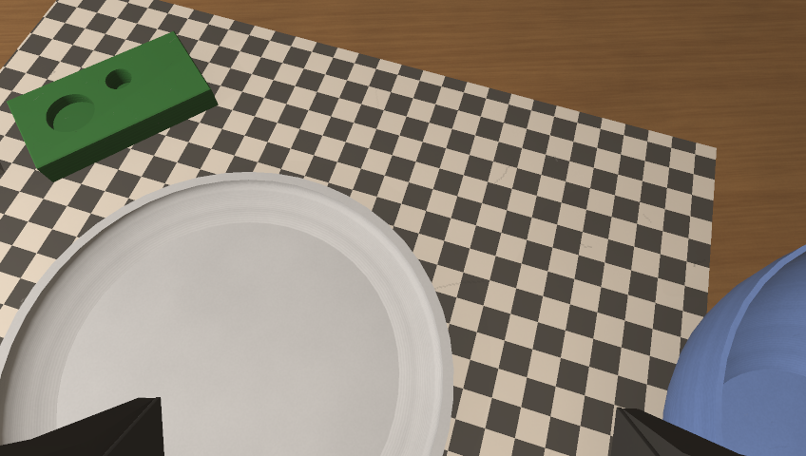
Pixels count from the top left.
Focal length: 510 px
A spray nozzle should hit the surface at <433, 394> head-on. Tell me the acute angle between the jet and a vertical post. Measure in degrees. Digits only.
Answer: 34
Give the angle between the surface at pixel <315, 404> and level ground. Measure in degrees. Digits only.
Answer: 0
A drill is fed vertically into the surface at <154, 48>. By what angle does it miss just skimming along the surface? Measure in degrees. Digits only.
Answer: 90
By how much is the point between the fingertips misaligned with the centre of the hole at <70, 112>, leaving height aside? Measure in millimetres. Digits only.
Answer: 191
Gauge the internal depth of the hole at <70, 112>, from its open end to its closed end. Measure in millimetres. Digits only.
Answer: 5
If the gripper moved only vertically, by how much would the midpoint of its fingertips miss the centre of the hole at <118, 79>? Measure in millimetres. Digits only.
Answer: 194
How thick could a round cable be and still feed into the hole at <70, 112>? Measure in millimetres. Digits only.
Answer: 20
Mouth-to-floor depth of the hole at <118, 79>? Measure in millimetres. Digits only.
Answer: 9
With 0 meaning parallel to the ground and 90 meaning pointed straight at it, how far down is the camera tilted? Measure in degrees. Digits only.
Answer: 66
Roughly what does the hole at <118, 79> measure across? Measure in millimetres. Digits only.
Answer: 12
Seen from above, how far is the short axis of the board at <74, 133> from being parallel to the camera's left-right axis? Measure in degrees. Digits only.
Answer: 51
